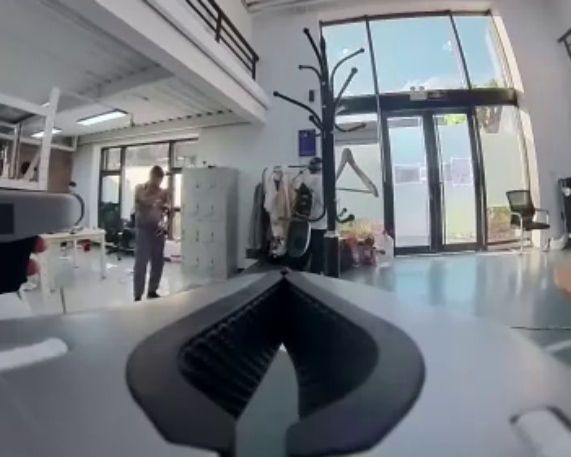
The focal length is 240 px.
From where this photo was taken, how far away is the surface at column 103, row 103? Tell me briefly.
Close to 301 cm.

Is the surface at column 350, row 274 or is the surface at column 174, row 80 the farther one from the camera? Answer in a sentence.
The surface at column 350, row 274 lies farther out.

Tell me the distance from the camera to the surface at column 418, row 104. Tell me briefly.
Close to 339 cm.

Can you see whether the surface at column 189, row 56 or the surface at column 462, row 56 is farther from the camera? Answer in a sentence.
I'd go with the surface at column 462, row 56.

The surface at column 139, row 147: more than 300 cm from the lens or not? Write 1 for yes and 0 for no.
1

